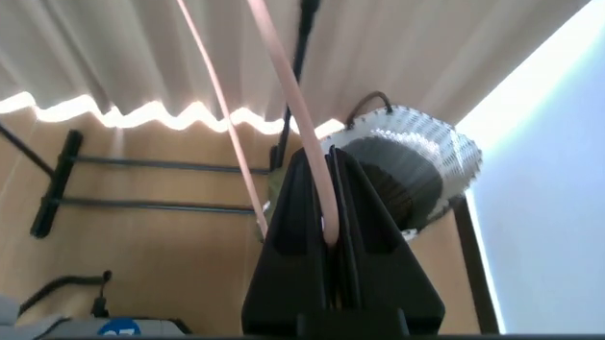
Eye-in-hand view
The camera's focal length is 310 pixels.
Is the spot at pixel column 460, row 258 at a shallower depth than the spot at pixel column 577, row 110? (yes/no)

No.

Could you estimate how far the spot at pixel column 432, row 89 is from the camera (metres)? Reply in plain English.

It's about 1.050m away.

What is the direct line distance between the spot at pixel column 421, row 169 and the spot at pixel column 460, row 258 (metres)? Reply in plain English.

0.442m

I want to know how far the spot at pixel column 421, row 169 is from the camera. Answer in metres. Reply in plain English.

0.940m from the camera.

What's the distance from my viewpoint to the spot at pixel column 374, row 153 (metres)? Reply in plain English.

About 1.006m.

